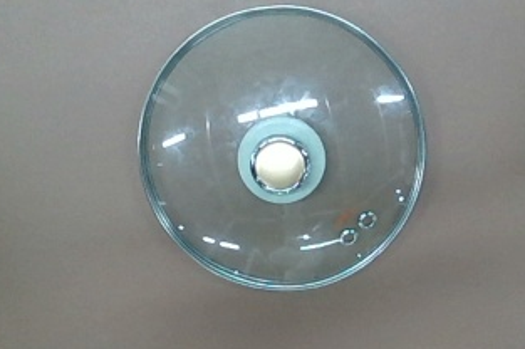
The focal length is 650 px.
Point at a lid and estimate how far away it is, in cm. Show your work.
Location: (284, 150)
Edge pixels: (180, 47), (382, 249)
Size in the image = sqrt((382 - 180)^2 + (249 - 47)^2) = 286 px
True size ≈ 23.7 cm
Depth = focal length * true size / size in the image = 650 * 23.7 / 286 = 53.9 cm
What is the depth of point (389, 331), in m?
0.581
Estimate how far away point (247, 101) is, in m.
0.533
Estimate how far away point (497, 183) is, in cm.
54.8
